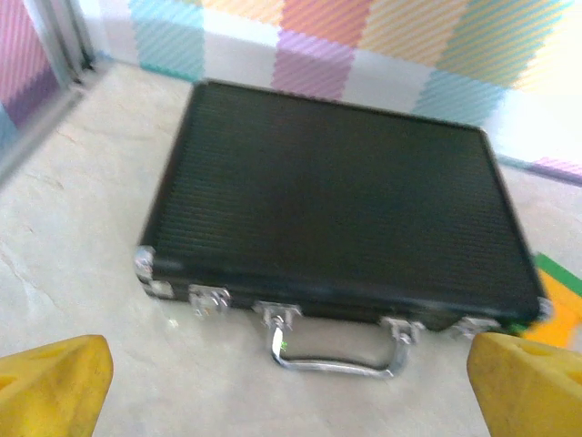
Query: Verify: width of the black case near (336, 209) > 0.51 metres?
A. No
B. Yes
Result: A
